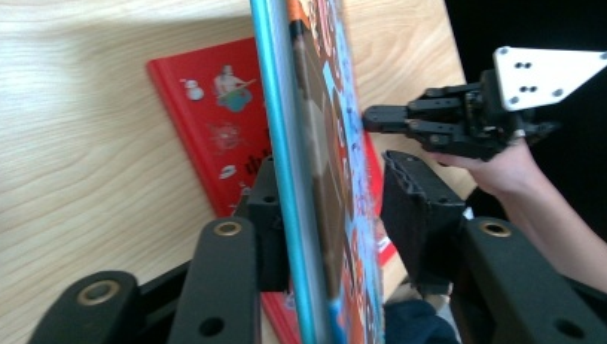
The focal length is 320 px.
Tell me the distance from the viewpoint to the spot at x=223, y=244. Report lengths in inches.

About 2.6 in.

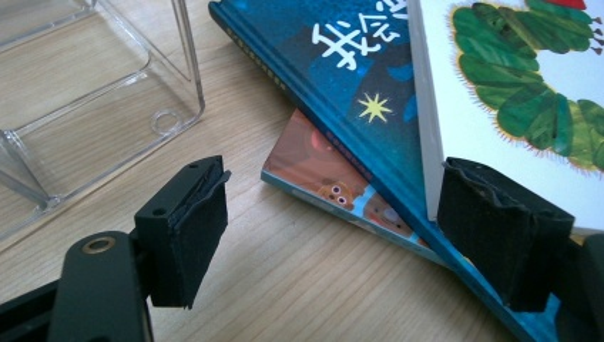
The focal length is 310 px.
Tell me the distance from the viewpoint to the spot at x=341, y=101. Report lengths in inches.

About 5.7 in.

